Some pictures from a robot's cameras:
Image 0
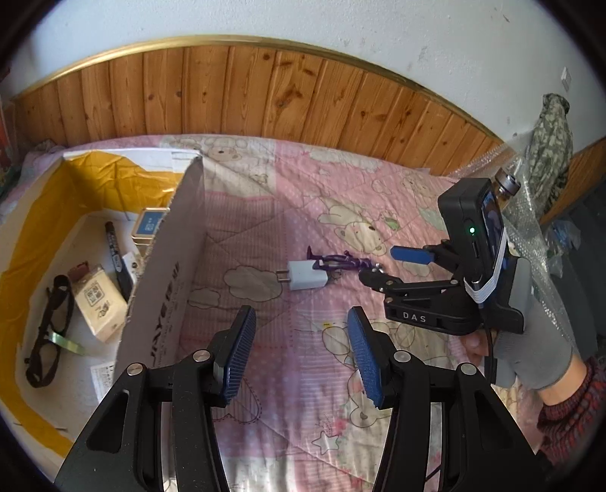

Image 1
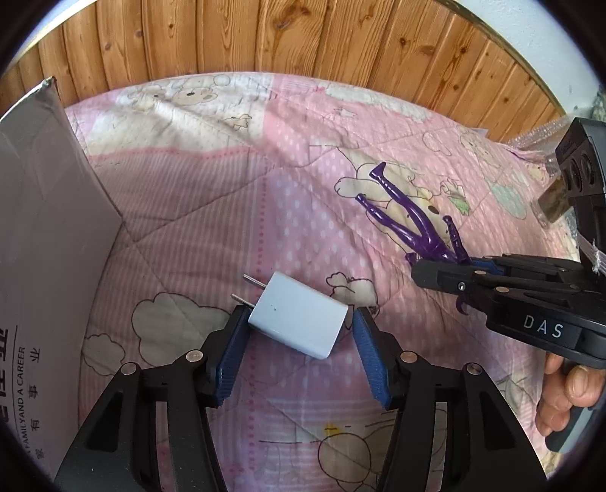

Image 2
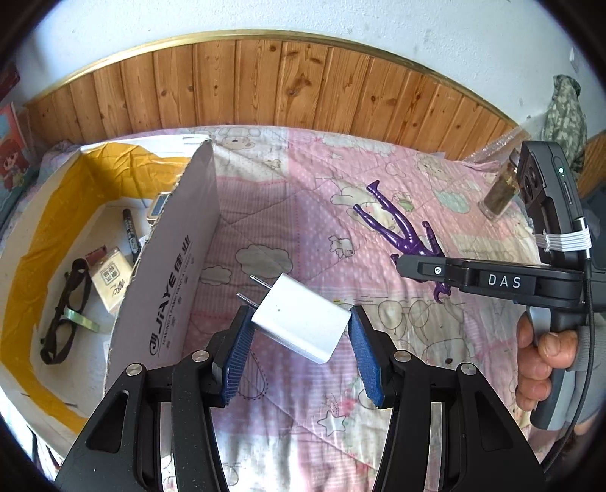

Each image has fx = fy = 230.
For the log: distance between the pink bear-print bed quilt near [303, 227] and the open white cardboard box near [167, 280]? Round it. approximately 8 inches
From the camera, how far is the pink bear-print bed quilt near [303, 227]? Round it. approximately 12 inches
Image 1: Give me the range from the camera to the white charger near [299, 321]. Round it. approximately 4 inches
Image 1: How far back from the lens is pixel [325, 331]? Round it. approximately 4 inches
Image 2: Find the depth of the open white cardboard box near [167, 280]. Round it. approximately 6 inches
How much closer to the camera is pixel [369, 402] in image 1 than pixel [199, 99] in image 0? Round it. 11 inches
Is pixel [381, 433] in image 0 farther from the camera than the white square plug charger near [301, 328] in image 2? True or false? true
